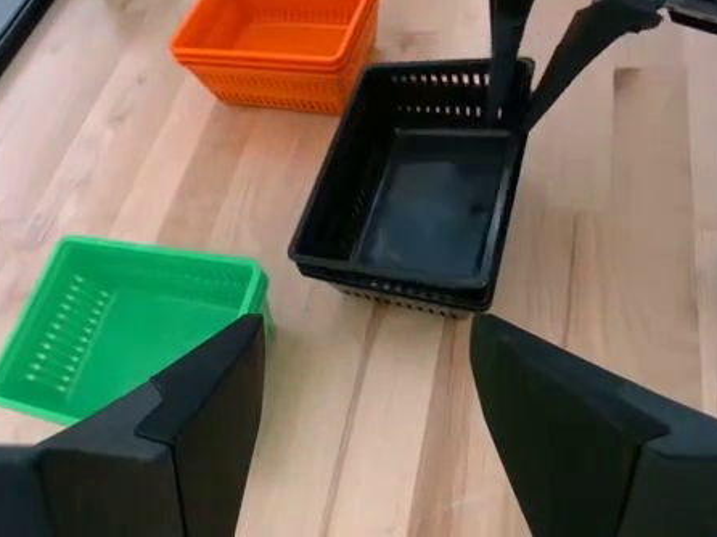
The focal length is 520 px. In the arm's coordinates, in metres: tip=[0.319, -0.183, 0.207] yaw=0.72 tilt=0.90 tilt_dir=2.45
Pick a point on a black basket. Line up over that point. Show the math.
Black basket: at (401, 232)
Going straight down, the gripper lands at: (410, 478)
Gap right in the picture ~ 0.007 m
Gap up in the picture ~ 0.160 m
Picture right, in the arm's axes = (cos(yaw), sin(yaw)) = (cos(0.72), sin(0.72)) = (0.752, 0.659)
Picture up, in the arm's axes = (-sin(yaw), cos(yaw)) = (-0.659, 0.752)
Move = gap right * picture right + gap up * picture up = 0.007 * (0.752, 0.659) + 0.160 * (-0.659, 0.752) = (-0.100, 0.125) m
New position = tip + move = (0.319, -0.183) + (-0.100, 0.125) = (0.219, -0.058) m
Distance to move = sqrt((-0.100)**2 + 0.125**2) = 0.160 m
Already lined up (within 0.02 m)? 0.160 >= 0.02, so no
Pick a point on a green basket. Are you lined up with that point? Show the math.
Green basket: at (129, 303)
Going straight down, the gripper lands at: (410, 478)
Gap right in the picture ~ -0.196 m
Gap up in the picture ~ 0.124 m
Picture right, in the arm's axes = (cos(yaw), sin(yaw)) = (cos(0.72), sin(0.72)) = (0.752, 0.659)
Picture up, in the arm's axes = (-sin(yaw), cos(yaw)) = (-0.659, 0.752)
Move = gap right * picture right + gap up * picture up = -0.196 * (0.752, 0.659) + 0.124 * (-0.659, 0.752) = (-0.229, -0.036) m
New position = tip + move = (0.319, -0.183) + (-0.229, -0.036) = (0.090, -0.219) m
Distance to move = sqrt((-0.229)**2 + (-0.036)**2) = 0.232 m
Lined up (within 0.02 m)? 0.232 >= 0.02, so no
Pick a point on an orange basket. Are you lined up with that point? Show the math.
Orange basket: at (275, 36)
Going straight down, the gripper lands at: (410, 478)
Gap right in the picture ~ -0.093 m
Gap up in the picture ~ 0.387 m
Picture right, in the arm's axes = (cos(yaw), sin(yaw)) = (cos(0.72), sin(0.72)) = (0.752, 0.659)
Picture up, in the arm's axes = (-sin(yaw), cos(yaw)) = (-0.659, 0.752)
Move = gap right * picture right + gap up * picture up = -0.093 * (0.752, 0.659) + 0.387 * (-0.659, 0.752) = (-0.325, 0.230) m
New position = tip + move = (0.319, -0.183) + (-0.325, 0.230) = (-0.006, 0.047) m
Distance to move = sqrt((-0.325)**2 + 0.230**2) = 0.398 m
Lined up (within 0.02 m)? 0.398 >= 0.02, so no
